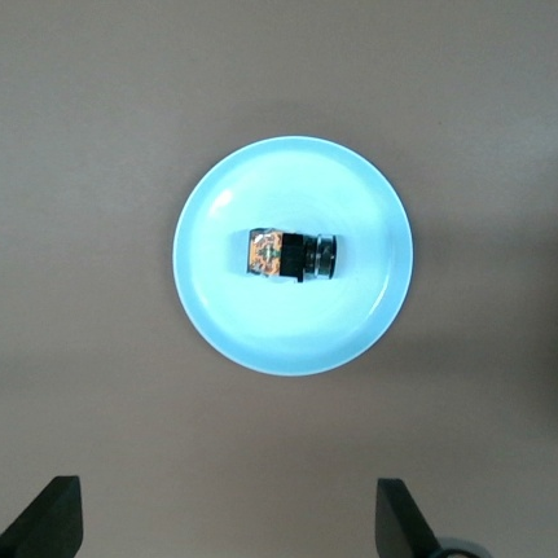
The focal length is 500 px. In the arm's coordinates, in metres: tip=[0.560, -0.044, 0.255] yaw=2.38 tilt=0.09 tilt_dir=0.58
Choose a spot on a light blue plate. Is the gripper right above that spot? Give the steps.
Light blue plate: at (280, 326)
Where the gripper would land: (254, 336)
Offset right in the image ≈ 0.021 m
Offset up in the image ≈ 0.008 m
Image right, in the arm's axes = (cos(yaw), sin(yaw)) = (cos(2.38), sin(2.38)) = (-0.724, 0.690)
Image up, in the arm's axes = (-sin(yaw), cos(yaw)) = (-0.690, -0.724)
Move = offset right × image right + offset up × image up = 0.021 × (-0.724, 0.690) + 0.008 × (-0.690, -0.724) = (-0.021, 0.009) m
New position = tip + move = (0.560, -0.044) + (-0.021, 0.009) = (0.539, -0.035) m
Length of the move = √((-0.021)² + 0.009²) = 0.023 m
Lined up (within 0.02 m)? 0.023 ≥ 0.02, so no
